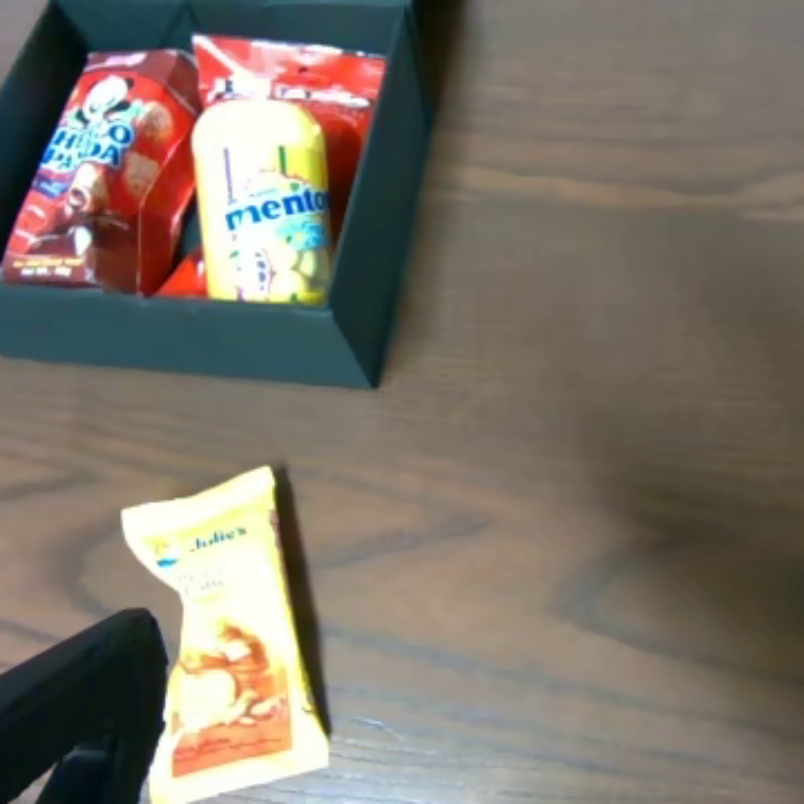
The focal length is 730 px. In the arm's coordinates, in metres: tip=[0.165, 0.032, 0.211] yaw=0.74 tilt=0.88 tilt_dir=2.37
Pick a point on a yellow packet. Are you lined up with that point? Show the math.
Yellow packet: pixel (240, 738)
Going straight down, the gripper lands at: (542, 720)
Error right in the image ~ -0.118 m
Error up in the image ~ -0.009 m
Image right, in the arm's axes = (cos(yaw), sin(yaw)) = (cos(0.74), sin(0.74)) = (0.738, 0.674)
Image up, in the arm's axes = (-sin(yaw), cos(yaw)) = (-0.674, 0.738)
Move = error right * image right + error up * image up = -0.118 * (0.738, 0.674) + (-0.009) * (-0.674, 0.738) = (-0.081, -0.086) m
Target = tip + move = (0.165, 0.032) + (-0.081, -0.086) = (0.084, -0.054) m
Length of the move = sqrt((-0.081)**2 + (-0.086)**2) = 0.118 m
Lined up (within 0.02 m)? 0.118 >= 0.02, so no
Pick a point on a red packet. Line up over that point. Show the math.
Red packet: pixel (320, 77)
Going straight down, the gripper lands at: (542, 720)
Error right in the image ~ -0.112 m
Error up in the image ~ 0.308 m
Image right, in the arm's axes = (cos(yaw), sin(yaw)) = (cos(0.74), sin(0.74)) = (0.738, 0.674)
Image up, in the arm's axes = (-sin(yaw), cos(yaw)) = (-0.674, 0.738)
Move = error right * image right + error up * image up = -0.112 * (0.738, 0.674) + 0.308 * (-0.674, 0.738) = (-0.290, 0.152) m
Target = tip + move = (0.165, 0.032) + (-0.290, 0.152) = (-0.125, 0.184) m
Length of the move = sqrt((-0.290)**2 + 0.152**2) = 0.327 m
Lined up to begin with (within 0.02 m)? 0.327 >= 0.02, so no
